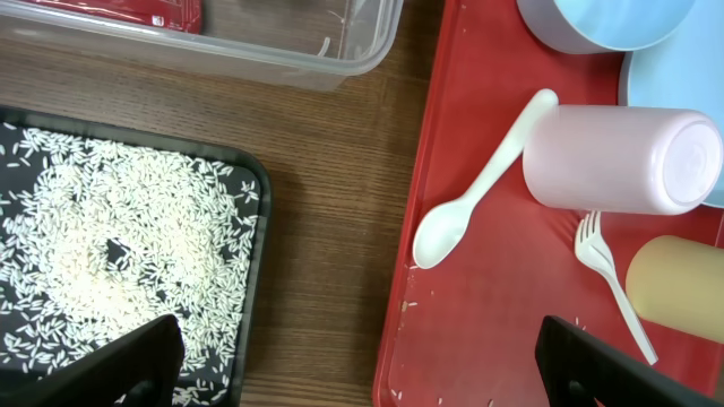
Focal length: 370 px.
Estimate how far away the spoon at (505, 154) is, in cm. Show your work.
Physical size ≈ 15.7 cm
Edge pixels: (414, 261), (556, 96)
Size in the image = √((556 − 414)² + (261 − 96)²) = 218 px
Distance from the camera = focal length × physical size / size in the image = 370 × 15.7 / 218 = 26.6 cm
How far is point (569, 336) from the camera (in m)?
0.081
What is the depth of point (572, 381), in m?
0.081
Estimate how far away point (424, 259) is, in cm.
26.3
